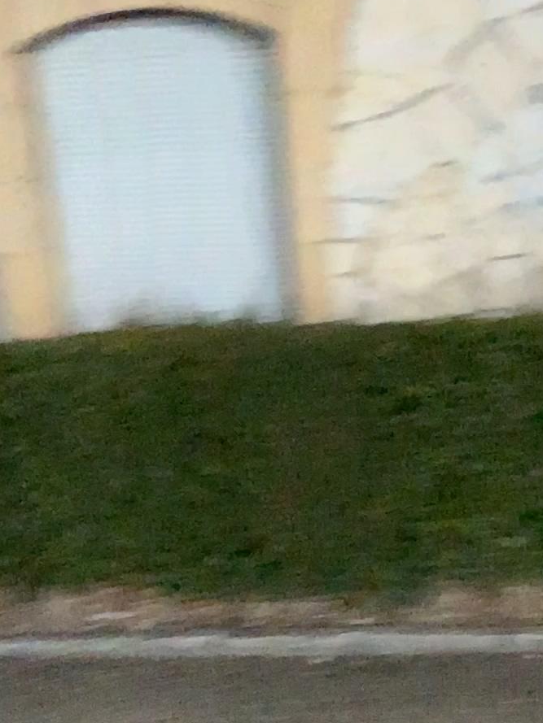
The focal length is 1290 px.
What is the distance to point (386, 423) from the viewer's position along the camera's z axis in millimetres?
3258

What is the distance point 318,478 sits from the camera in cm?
332

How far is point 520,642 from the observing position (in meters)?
3.22

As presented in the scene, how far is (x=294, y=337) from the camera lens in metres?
3.29

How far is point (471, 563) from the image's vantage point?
329 cm

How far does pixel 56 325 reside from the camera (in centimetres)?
379

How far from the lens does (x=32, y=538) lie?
3.50m

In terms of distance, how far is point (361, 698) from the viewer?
302 cm
